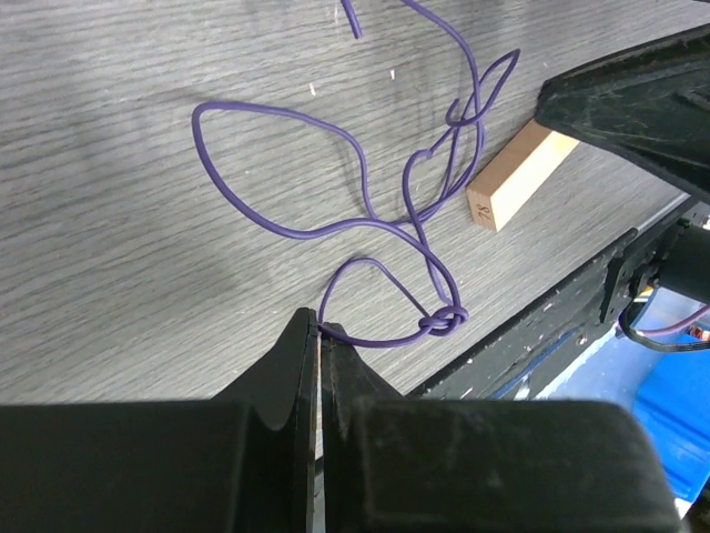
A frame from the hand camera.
1. Distance of the point at (550, 82) from the lens? A rough figure will do.
Approximately 0.14m.
2. Distance of the point at (169, 102) from the lens? A rough figure will do.
Approximately 0.12m.
3. Distance of the point at (311, 130) from the lens? A rough figure will do.
Approximately 0.16m.
4. Distance of the point at (467, 287) from the lens? A rough figure will do.
Approximately 0.27m.
5. Distance of the point at (560, 32) from the lens? A rough figure will do.
Approximately 0.23m.
6. Distance of the point at (257, 157) from the lens? A rough figure will do.
Approximately 0.15m.
7. please estimate depth for the point at (226, 369)
A rough figure will do.
Approximately 0.17m.
